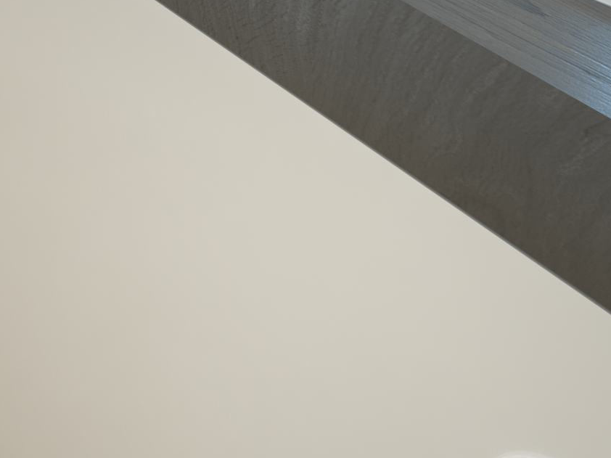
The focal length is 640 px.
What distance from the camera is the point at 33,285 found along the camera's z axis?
371 mm

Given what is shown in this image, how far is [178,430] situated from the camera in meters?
0.32

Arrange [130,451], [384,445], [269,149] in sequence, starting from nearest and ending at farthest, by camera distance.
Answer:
[269,149] → [384,445] → [130,451]

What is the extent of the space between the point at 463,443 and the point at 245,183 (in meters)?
0.11

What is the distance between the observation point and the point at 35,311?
0.39 m

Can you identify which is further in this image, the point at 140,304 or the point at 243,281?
the point at 140,304

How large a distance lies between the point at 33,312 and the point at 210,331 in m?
0.17

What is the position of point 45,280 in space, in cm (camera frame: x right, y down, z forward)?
(-14, 3, 36)

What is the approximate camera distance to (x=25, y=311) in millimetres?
396

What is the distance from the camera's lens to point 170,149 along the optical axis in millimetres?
233

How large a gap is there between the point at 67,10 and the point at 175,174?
0.07 meters

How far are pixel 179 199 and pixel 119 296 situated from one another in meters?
0.09

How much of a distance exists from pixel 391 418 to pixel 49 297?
226 mm

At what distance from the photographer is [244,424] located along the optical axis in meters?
0.28

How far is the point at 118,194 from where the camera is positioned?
0.88ft

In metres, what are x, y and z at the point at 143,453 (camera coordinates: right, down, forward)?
(-0.09, 0.12, 0.36)

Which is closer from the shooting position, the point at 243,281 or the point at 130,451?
the point at 243,281

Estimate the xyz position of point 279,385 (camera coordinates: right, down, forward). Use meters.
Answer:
(-0.01, 0.06, 0.25)

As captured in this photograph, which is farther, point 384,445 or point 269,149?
point 384,445

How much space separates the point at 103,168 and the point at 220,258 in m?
0.07

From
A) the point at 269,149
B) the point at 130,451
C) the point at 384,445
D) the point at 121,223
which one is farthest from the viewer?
the point at 130,451

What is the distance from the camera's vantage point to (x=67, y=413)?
419 mm

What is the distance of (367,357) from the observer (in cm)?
21
